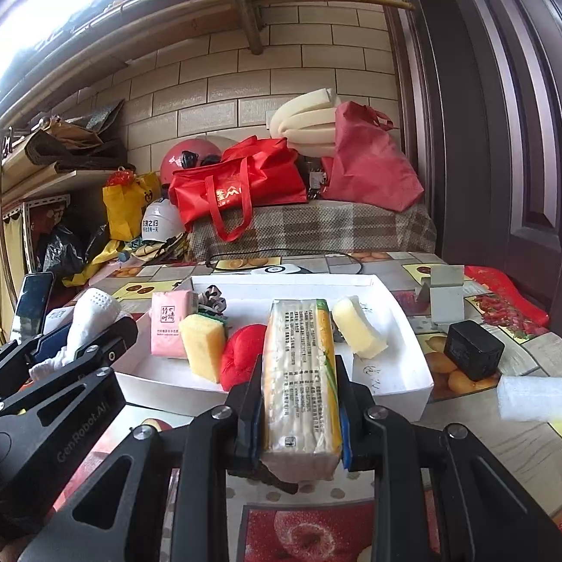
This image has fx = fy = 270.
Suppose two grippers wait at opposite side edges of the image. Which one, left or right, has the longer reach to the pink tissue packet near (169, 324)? right
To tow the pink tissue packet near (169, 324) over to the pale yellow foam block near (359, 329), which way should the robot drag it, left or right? right
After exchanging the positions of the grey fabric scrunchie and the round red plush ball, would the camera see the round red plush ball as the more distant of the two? yes
